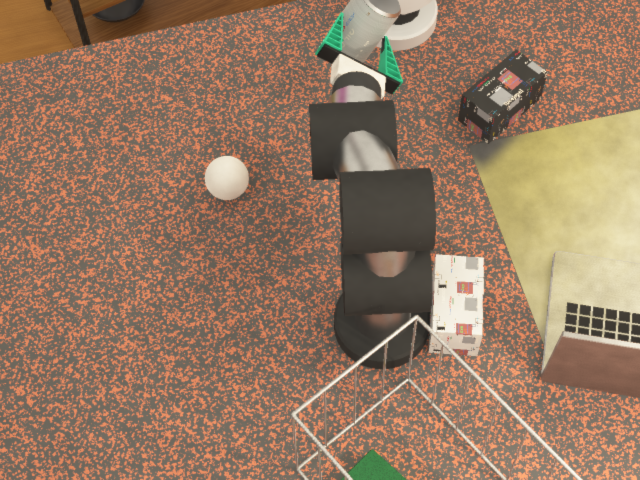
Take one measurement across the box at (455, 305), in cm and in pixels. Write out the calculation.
Actual size ~ 13.8 cm
Edges: (455, 352), (457, 256)
Size in pixels = sqrt((457 - 455)**2 + (352 - 256)**2) = 96 px
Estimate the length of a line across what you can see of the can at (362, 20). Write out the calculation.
Actual size ~ 7.2 cm
Edges: (345, 7), (382, 35)
Size in pixels = sqrt((382 - 345)**2 + (35 - 7)**2) = 46 px
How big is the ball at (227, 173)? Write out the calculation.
Actual size ~ 6.6 cm
Edges: (227, 156), (227, 199)
Size in pixels = 199 - 156 = 43 px
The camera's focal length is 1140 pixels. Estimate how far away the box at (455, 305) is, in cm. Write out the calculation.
Depth = focal length * actual size / size in pixels = 1140 * 13.8 / 96 = 163.9 cm
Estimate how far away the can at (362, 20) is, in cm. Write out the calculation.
Depth = focal length * actual size / size in pixels = 1140 * 7.2 / 46 = 178.4 cm
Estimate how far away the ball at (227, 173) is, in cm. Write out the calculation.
Depth = focal length * actual size / size in pixels = 1140 * 6.6 / 43 = 175.0 cm
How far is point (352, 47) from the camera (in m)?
1.77
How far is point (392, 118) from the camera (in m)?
1.53
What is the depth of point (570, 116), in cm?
187.2
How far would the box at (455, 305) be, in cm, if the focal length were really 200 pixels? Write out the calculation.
Depth = focal length * actual size / size in pixels = 200 * 13.8 / 96 = 28.8 cm
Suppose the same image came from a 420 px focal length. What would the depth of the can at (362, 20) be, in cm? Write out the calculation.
Depth = focal length * actual size / size in pixels = 420 * 7.2 / 46 = 65.7 cm
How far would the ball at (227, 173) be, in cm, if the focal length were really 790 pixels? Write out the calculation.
Depth = focal length * actual size / size in pixels = 790 * 6.6 / 43 = 121.3 cm
